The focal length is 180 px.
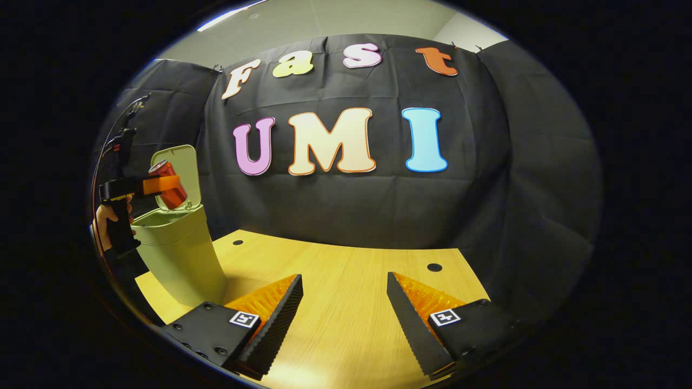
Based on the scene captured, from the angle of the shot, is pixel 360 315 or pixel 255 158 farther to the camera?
pixel 255 158

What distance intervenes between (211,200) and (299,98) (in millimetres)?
741

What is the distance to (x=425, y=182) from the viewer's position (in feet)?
1.889

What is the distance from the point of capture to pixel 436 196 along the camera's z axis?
1.894 ft

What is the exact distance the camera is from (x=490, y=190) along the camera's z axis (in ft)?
1.714

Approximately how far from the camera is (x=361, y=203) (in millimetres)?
654

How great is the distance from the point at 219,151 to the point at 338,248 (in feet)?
2.817

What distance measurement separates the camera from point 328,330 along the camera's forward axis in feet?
0.918

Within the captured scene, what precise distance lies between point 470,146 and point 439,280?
537 mm

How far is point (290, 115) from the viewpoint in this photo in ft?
2.115

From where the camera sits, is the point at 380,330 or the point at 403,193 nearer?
the point at 380,330

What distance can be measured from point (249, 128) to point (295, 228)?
0.598 metres

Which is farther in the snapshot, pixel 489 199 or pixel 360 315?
pixel 489 199

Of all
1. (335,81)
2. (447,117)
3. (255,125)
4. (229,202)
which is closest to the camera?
(447,117)

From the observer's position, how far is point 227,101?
27.24 inches

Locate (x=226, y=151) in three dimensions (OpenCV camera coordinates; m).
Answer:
(-0.609, -0.363, 0.748)

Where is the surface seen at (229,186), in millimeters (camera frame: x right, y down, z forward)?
(-584, -152, 785)

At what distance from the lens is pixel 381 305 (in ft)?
1.154

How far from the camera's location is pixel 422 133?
0.535 metres

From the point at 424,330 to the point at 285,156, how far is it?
0.758m

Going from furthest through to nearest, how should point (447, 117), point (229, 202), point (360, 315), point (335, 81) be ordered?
1. point (229, 202)
2. point (335, 81)
3. point (447, 117)
4. point (360, 315)

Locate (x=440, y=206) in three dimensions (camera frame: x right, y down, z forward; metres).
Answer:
(0.364, -0.025, 0.583)

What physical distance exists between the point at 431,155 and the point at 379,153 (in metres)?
0.189
